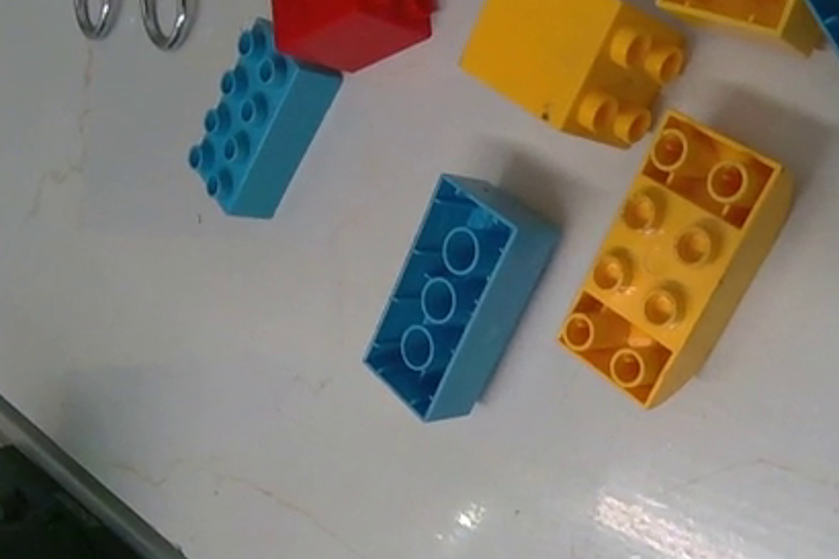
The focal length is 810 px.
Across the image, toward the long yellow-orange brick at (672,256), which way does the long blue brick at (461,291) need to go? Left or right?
Right.

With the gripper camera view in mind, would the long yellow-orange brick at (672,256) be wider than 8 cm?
No.

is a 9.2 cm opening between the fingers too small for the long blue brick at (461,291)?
No.

